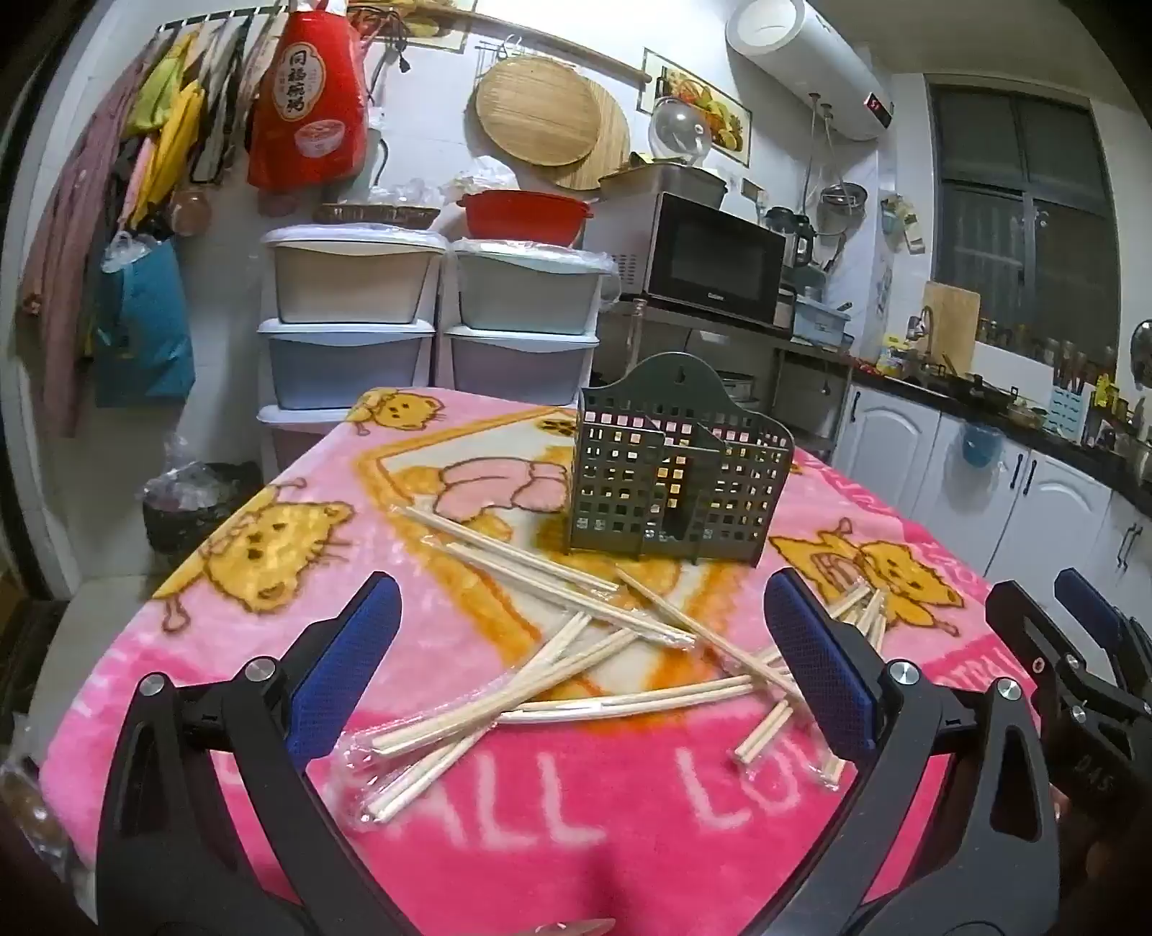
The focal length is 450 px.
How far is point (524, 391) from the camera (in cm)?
93.6
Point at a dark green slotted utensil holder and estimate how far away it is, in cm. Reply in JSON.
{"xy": [674, 479], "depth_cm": 34.6}
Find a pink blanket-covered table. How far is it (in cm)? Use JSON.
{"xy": [634, 814], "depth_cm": 14.5}
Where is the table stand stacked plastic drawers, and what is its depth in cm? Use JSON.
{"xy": [353, 325], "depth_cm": 71.2}
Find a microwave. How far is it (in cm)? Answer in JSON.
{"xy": [706, 260], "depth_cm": 96.9}
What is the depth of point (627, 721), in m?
0.198
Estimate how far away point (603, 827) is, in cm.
13.8
